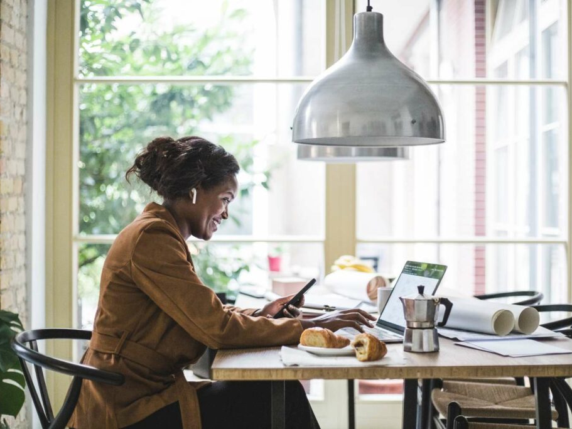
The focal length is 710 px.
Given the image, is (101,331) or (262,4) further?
(262,4)

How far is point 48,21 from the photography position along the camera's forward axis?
3.70 metres

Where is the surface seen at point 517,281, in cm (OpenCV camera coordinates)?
(144, 42, 440)

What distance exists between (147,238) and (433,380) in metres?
1.34

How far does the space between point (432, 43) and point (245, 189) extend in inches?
65.5

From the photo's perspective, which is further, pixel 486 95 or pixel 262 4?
pixel 486 95

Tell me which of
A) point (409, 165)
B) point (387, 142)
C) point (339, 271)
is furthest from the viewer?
point (409, 165)

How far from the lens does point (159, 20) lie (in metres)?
3.89

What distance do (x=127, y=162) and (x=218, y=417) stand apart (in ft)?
7.18

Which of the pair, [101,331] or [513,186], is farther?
[513,186]

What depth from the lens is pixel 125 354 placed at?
2090 mm

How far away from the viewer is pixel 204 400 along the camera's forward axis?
7.04 feet

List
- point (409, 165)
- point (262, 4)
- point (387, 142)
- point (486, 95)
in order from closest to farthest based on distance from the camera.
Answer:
point (387, 142) < point (262, 4) < point (486, 95) < point (409, 165)

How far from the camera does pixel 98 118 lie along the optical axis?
3.91 metres

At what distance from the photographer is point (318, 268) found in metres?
3.81

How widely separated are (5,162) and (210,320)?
1.77 m

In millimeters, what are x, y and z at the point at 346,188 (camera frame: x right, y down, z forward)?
(318, -136, 3728)

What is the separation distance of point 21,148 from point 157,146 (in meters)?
1.43

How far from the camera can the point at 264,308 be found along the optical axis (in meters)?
2.35

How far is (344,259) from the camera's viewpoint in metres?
3.32

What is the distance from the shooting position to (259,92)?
153 inches

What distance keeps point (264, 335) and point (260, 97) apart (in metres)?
2.14

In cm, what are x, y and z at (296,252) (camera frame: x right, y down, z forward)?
(6, 21, 392)
